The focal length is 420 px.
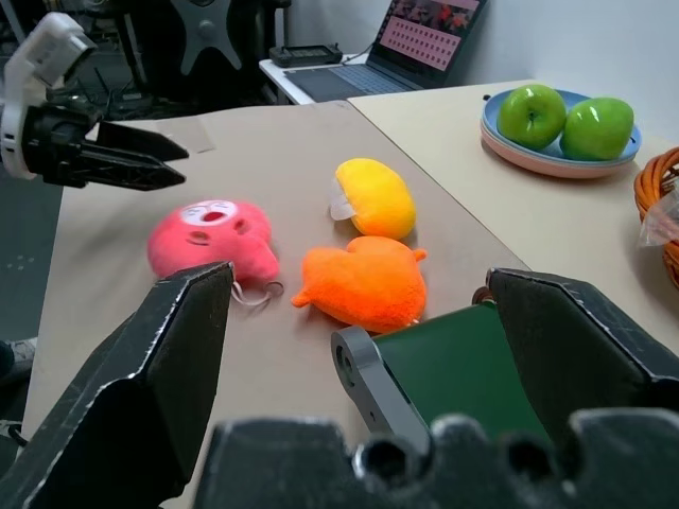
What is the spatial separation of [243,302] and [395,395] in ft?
0.53

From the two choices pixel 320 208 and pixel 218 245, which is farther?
pixel 320 208

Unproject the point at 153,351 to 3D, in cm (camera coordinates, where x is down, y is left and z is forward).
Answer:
(1.4, 2.6, 6.0)

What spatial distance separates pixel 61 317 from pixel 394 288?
24.4 cm

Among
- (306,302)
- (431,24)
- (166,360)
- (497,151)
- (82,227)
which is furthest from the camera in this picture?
(431,24)

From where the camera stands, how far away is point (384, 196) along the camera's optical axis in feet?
1.24

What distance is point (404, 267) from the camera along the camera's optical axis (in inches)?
12.00

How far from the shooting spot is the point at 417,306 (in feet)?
0.96

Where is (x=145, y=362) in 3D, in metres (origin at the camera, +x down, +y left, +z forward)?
(0.015, 0.026, 0.058)

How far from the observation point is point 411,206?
1.277 ft

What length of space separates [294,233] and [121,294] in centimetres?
15.5

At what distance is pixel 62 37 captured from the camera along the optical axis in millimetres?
288

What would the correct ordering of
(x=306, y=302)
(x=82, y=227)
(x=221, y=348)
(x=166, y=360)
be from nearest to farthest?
(x=166, y=360) → (x=221, y=348) → (x=306, y=302) → (x=82, y=227)

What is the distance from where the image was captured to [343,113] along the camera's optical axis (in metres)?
0.65

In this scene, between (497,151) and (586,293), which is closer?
(586,293)

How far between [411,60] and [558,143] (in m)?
0.66

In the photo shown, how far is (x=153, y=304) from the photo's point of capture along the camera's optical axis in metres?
0.07

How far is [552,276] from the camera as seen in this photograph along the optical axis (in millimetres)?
82

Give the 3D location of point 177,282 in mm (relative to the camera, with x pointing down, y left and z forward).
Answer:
(5, 28, 76)

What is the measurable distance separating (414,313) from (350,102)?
49.1 cm

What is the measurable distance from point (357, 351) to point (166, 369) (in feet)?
0.52

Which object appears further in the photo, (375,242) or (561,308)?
(375,242)

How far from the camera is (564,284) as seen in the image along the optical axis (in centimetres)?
7.5
